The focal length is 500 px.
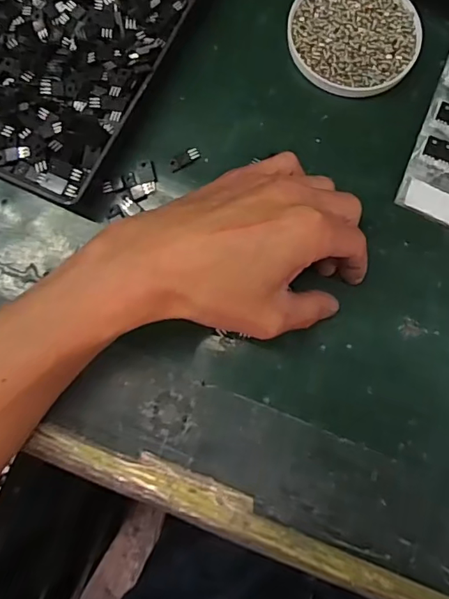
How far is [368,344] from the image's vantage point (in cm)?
32.6

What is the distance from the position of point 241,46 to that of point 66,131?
14.0cm

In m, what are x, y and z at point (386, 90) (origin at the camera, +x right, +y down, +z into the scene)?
(0.119, -0.153, 0.332)

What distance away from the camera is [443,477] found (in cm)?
31.9

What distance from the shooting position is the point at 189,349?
0.336 m

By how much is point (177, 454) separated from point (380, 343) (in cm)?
13.8

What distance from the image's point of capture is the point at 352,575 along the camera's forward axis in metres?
0.322

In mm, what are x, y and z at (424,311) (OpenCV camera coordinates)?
(131, 5, 324)

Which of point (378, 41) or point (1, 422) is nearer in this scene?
point (1, 422)

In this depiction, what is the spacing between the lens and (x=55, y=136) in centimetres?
33.5

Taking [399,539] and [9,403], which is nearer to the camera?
[9,403]

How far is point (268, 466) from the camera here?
32.6 cm

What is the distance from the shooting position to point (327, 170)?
33.5 centimetres

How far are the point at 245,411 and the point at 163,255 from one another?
12.6 centimetres

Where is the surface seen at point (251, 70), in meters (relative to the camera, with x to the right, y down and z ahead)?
(0.020, -0.169, 0.342)

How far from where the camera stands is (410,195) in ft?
1.057

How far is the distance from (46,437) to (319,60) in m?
0.299

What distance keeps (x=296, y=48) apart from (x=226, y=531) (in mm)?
310

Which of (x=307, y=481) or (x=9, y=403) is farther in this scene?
(x=307, y=481)

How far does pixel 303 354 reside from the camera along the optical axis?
0.329 m

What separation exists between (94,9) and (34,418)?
275mm
